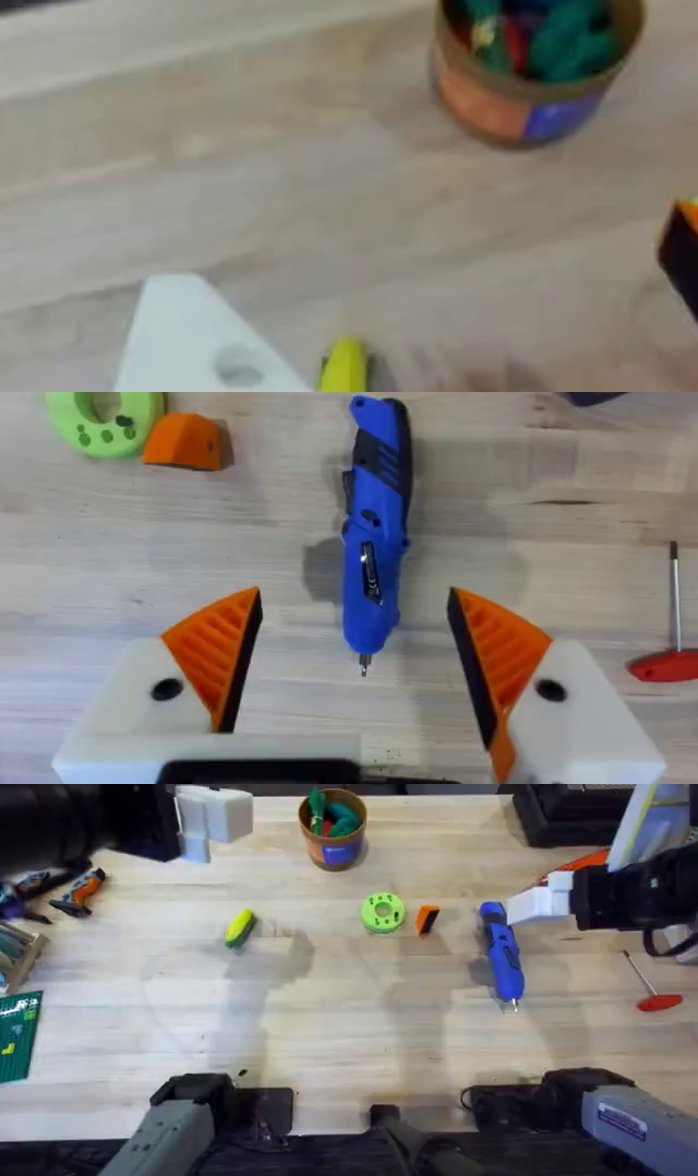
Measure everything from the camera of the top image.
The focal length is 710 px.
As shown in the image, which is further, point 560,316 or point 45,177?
point 45,177

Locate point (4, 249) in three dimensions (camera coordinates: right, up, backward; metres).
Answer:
(-0.257, -0.040, -0.528)

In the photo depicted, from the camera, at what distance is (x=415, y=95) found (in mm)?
574

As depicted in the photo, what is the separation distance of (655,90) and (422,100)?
0.183 metres

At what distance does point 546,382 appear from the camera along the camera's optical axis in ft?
1.561

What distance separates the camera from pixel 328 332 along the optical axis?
1.623 feet

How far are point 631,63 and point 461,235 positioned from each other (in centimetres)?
20.7

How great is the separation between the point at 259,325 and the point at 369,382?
0.085m

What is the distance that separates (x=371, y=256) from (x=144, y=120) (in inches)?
8.52

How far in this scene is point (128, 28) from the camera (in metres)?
0.610

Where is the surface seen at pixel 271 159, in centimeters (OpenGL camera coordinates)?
(-6.0, 2.8, -55.3)

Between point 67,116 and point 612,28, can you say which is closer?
point 612,28

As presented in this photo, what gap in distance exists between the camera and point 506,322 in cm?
49.4

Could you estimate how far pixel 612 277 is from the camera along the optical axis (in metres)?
0.506

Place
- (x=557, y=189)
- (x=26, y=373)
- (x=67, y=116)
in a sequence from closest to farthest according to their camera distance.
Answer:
(x=26, y=373)
(x=557, y=189)
(x=67, y=116)

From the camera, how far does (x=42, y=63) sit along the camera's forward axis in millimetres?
598

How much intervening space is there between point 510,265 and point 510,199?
2.07 inches

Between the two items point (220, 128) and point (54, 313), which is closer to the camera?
point (54, 313)

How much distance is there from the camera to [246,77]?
58.6 centimetres

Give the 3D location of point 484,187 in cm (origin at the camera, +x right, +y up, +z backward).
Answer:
(10.2, 0.7, -53.8)

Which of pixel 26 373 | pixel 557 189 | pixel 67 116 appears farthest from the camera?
pixel 67 116

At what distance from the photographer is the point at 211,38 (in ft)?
1.979

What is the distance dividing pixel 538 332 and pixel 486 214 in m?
0.092
